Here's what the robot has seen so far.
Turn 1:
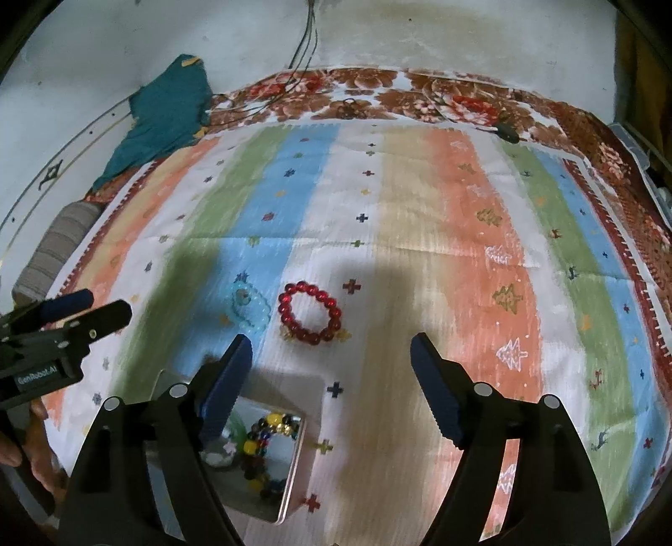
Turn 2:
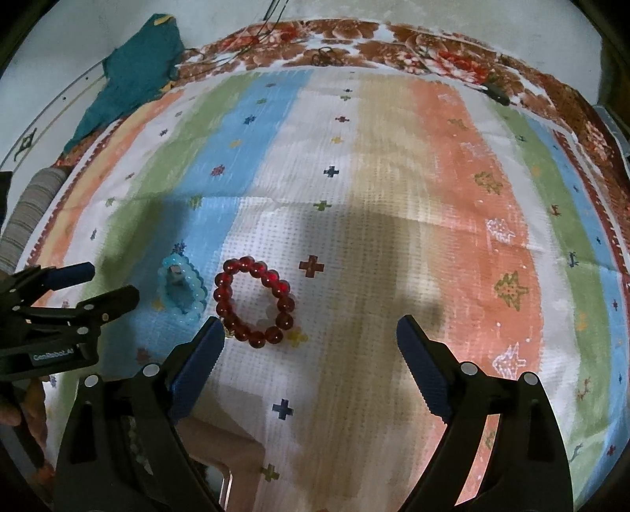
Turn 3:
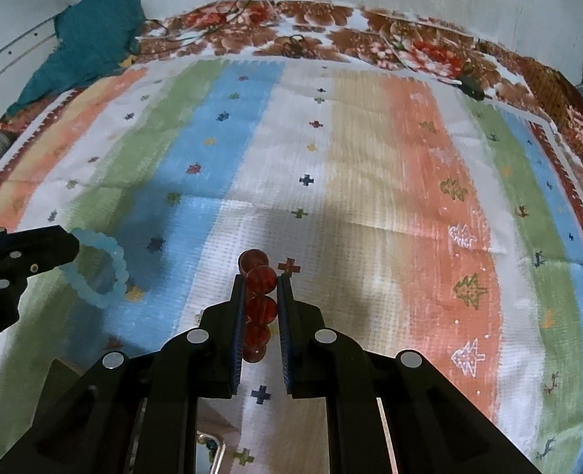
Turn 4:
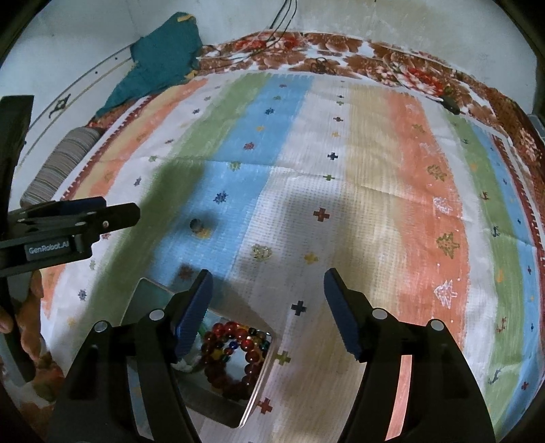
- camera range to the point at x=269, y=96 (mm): 425
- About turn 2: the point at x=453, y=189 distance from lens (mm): 222
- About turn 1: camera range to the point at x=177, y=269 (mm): 333
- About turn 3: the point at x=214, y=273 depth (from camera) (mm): 245
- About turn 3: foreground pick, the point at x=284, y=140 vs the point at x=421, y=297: point at x=421, y=297
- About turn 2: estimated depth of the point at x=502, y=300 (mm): 165
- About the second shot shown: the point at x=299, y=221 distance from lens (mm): 215
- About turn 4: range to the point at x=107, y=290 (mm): 225
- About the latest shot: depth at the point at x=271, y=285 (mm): 220
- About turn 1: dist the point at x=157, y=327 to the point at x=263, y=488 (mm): 237
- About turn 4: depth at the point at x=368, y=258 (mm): 220
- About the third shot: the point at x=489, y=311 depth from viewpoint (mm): 222
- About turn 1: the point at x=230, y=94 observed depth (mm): 746
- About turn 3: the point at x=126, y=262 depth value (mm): 249
